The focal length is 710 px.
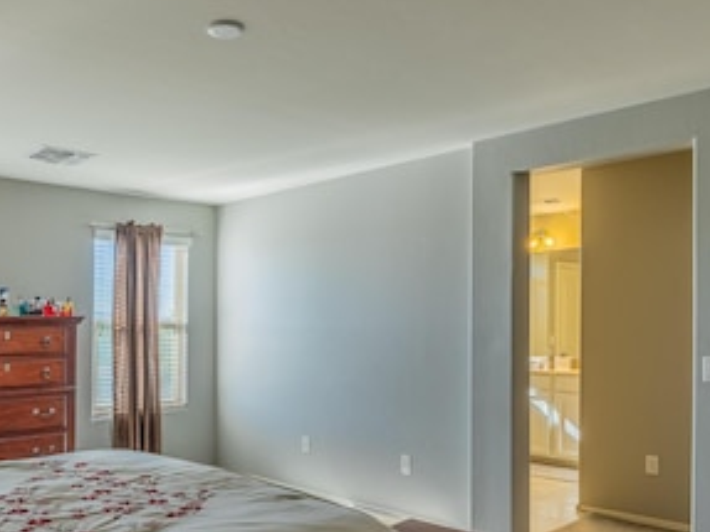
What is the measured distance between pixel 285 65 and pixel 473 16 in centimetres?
84

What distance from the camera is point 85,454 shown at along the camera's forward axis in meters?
2.75

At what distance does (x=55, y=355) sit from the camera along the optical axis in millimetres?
4729

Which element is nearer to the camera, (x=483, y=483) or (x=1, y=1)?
(x=1, y=1)

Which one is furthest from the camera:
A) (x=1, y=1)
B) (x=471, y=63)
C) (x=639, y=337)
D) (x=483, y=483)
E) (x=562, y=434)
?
(x=562, y=434)

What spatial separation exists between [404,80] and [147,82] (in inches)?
47.1

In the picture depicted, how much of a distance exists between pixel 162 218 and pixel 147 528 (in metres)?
4.72

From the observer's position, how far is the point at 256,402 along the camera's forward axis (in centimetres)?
607

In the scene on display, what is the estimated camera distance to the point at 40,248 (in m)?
5.29

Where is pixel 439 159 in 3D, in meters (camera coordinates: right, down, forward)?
(0.53, -0.68, 5.00)

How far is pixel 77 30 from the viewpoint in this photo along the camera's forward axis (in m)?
2.78

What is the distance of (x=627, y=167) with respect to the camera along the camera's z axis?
547 centimetres

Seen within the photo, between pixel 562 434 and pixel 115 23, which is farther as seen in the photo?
pixel 562 434

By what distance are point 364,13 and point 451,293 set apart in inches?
95.0

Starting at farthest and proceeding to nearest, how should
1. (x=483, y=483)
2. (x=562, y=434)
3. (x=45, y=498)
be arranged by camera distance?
(x=562, y=434) → (x=483, y=483) → (x=45, y=498)

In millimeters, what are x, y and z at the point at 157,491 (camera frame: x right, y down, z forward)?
(-631, 714, 2135)

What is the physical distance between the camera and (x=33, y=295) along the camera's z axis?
5198 mm

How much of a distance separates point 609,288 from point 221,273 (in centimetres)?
322

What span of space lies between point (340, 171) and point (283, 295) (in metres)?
1.14

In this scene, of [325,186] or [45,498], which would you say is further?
[325,186]

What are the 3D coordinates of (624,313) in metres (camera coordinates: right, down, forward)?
(1.88, 0.37, 5.35)

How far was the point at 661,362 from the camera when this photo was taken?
515 centimetres

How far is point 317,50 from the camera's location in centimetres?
310
